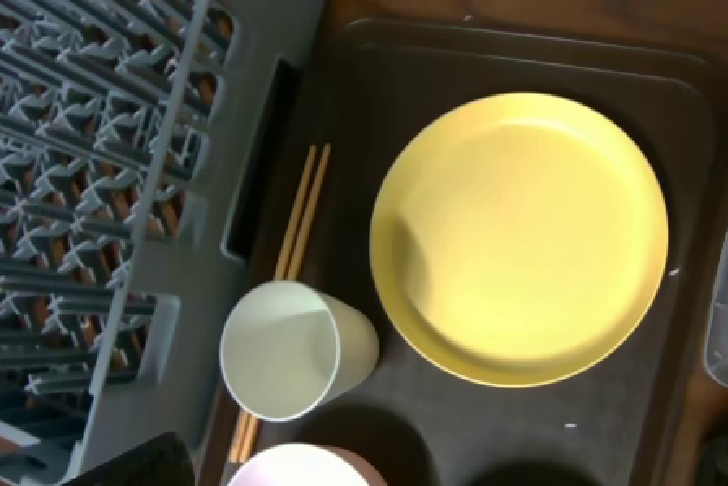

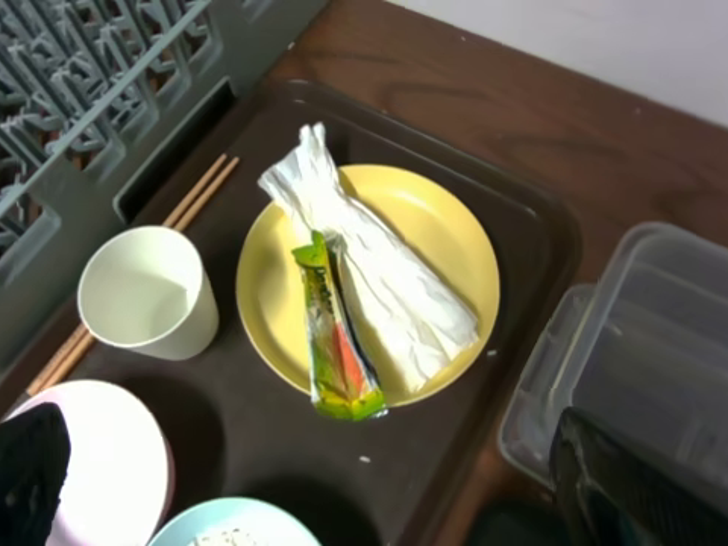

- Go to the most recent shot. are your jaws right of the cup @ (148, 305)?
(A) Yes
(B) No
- A
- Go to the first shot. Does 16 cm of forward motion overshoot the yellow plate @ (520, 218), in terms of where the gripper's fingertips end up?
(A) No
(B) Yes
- A
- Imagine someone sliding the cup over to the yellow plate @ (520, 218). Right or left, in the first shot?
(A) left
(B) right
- B
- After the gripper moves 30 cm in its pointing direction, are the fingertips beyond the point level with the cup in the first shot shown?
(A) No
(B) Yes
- B
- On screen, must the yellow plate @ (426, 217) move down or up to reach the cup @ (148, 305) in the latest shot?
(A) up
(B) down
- B
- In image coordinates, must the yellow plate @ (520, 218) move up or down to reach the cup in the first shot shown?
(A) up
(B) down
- B
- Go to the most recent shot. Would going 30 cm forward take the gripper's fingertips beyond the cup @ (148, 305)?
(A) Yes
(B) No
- A
